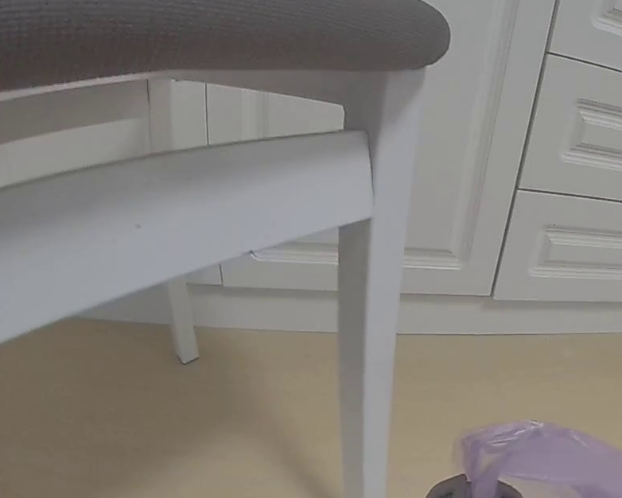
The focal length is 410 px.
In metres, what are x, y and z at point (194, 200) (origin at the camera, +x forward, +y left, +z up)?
(0.138, 0.037, 0.015)

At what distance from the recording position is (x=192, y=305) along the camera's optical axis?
26.03 inches

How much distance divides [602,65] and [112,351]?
802mm

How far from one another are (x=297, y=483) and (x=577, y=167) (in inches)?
20.94

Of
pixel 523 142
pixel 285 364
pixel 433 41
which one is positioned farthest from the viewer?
pixel 285 364

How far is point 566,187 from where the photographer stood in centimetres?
48.7

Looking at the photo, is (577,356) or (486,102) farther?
(577,356)

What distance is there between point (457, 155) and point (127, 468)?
0.546m

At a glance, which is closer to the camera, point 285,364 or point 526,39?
point 526,39

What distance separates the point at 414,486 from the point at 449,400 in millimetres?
145

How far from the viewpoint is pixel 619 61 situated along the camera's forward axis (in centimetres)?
39.8

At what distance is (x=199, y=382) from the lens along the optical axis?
1.900 ft

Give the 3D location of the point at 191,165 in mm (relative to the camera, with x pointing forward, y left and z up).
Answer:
(134, 38, 25)

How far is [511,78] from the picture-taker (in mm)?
440

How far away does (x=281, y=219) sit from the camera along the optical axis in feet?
0.526

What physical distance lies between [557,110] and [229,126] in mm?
410

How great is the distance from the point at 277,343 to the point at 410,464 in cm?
28.4

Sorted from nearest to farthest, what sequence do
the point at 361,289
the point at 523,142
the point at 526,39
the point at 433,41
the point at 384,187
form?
the point at 433,41 → the point at 384,187 → the point at 361,289 → the point at 526,39 → the point at 523,142

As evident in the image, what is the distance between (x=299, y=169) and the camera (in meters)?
0.159

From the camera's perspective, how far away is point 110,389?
0.567 m

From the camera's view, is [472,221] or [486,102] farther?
[472,221]

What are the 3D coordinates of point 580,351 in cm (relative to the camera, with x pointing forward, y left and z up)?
(57.2, -43.7, -17.4)

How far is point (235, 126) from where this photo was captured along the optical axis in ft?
1.713
